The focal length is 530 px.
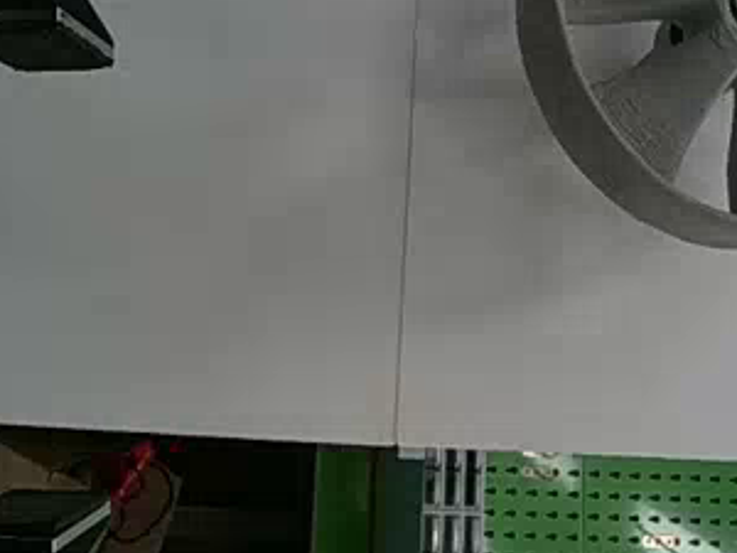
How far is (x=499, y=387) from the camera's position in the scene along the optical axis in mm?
393

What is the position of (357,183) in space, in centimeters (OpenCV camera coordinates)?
(-0.8, -7.2, 41.0)

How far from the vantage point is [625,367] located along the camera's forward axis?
1.297 feet

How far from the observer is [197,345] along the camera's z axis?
0.395 meters

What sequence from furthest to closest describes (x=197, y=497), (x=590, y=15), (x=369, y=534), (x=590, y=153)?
1. (x=197, y=497)
2. (x=369, y=534)
3. (x=590, y=15)
4. (x=590, y=153)

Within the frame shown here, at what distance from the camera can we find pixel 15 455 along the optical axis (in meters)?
0.681

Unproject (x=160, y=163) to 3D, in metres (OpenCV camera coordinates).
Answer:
(-0.160, -0.087, 0.412)

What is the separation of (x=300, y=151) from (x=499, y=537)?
1138 mm

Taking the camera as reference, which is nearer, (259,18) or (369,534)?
(259,18)

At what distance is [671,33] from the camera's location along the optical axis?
0.349 meters

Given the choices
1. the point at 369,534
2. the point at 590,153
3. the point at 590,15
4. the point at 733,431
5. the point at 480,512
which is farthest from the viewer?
the point at 480,512

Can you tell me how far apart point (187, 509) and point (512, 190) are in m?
1.166

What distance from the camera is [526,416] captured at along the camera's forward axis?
0.391 metres

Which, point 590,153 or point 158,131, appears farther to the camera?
point 158,131

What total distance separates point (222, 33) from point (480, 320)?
30.4cm

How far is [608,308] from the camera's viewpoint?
400 mm

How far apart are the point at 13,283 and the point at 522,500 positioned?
3.840ft

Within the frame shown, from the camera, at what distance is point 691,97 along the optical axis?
0.312 meters

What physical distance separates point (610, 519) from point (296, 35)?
1285 mm

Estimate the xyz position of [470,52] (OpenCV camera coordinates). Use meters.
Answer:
(0.082, -0.179, 0.422)

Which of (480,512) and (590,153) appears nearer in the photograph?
(590,153)

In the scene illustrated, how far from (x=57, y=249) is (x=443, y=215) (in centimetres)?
29.4

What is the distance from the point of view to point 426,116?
0.416m
